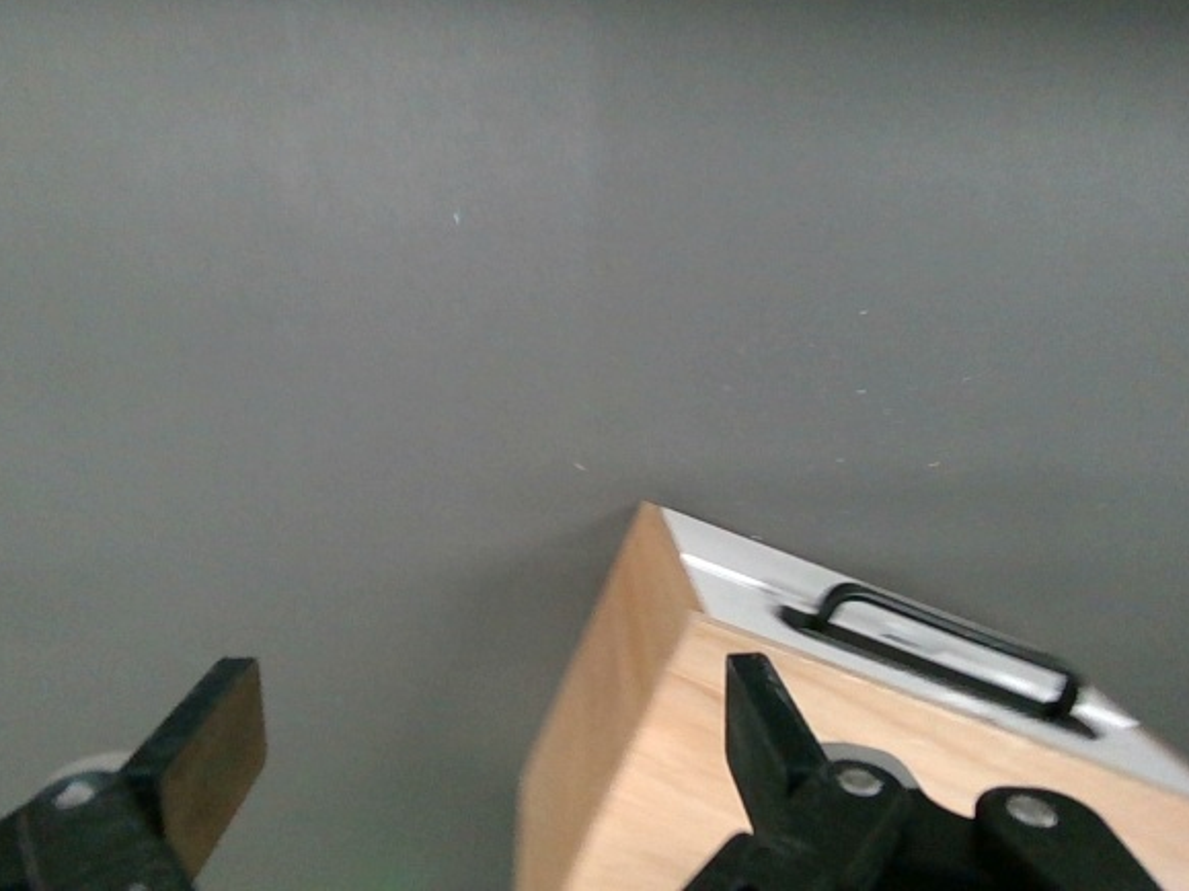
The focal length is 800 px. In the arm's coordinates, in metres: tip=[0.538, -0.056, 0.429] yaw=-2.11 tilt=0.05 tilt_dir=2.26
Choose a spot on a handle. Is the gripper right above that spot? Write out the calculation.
Handle: at (816, 623)
Spot straight below the gripper: (543, 410)
Offset right in the picture: about 0.159 m
Offset up in the picture: about -0.103 m
Picture right, in the arm's axes = (cos(yaw), sin(yaw)) = (cos(-2.11), sin(-2.11)) = (-0.513, -0.858)
Picture up, in the arm's axes = (-sin(yaw), cos(yaw)) = (0.858, -0.513)
Move = offset right * picture right + offset up * picture up = 0.159 * (-0.513, -0.858) + (-0.103) * (0.858, -0.513) = (-0.170, -0.084) m
Goal = tip + move = (0.538, -0.056) + (-0.170, -0.084) = (0.368, -0.140) m
Distance to move = sqrt((-0.170)^2 + (-0.084)^2) = 0.190 m
Lined up (within 0.02 m)? 0.190 >= 0.02, so no
